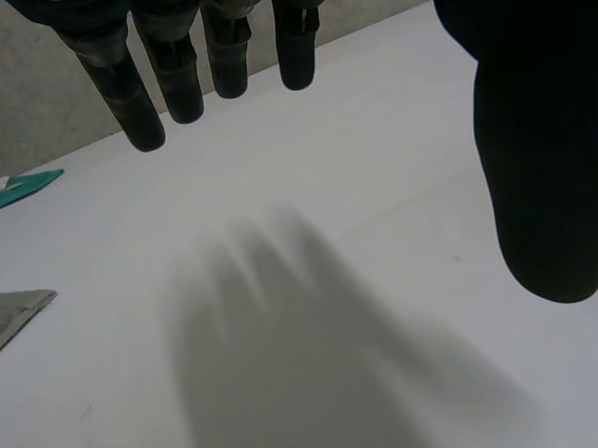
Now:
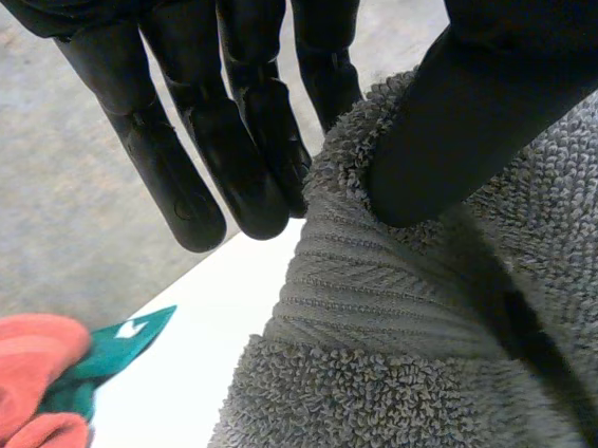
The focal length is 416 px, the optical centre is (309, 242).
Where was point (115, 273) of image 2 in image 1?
[0, 124]
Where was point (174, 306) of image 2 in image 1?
[61, 171]
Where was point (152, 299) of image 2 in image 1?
[41, 165]
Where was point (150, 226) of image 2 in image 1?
[50, 81]
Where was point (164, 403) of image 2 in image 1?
[8, 247]
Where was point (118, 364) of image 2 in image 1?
out of view
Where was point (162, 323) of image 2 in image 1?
[42, 183]
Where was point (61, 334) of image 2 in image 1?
out of view
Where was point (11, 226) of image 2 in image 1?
out of view
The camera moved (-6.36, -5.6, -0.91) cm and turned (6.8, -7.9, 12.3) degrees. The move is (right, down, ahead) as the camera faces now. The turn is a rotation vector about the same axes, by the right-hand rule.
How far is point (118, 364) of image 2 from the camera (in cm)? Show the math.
Same point in image 1: out of view, so can't triangulate
Estimated depth: about 51.4 cm
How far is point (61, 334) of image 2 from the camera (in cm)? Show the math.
Same point in image 1: out of view, so can't triangulate
Estimated depth: about 49.4 cm
